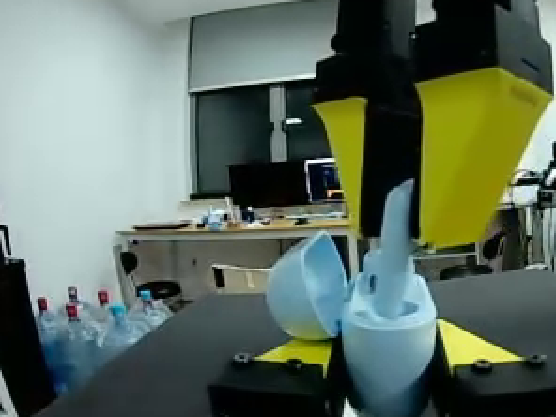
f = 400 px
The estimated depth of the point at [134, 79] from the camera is 2.9m.
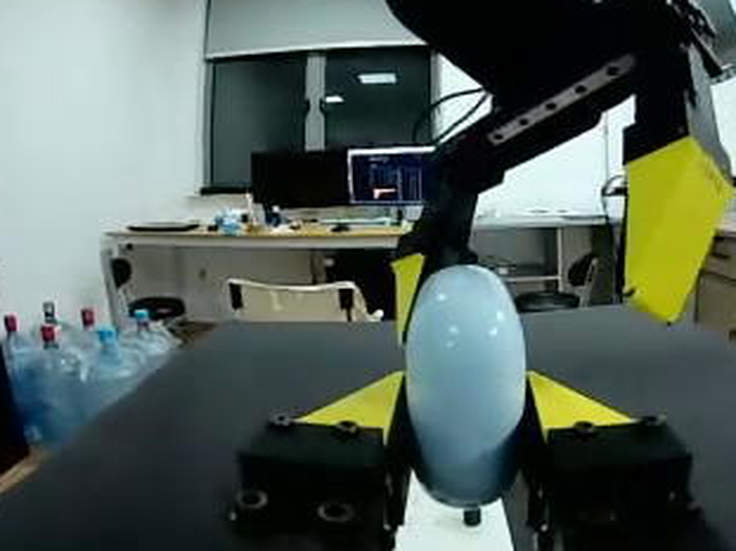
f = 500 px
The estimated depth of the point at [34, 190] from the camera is 1.9m.
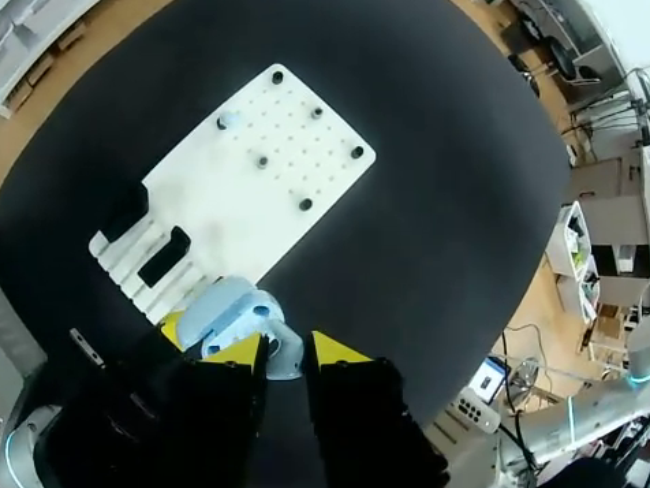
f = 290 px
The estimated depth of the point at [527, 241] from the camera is 0.4m.
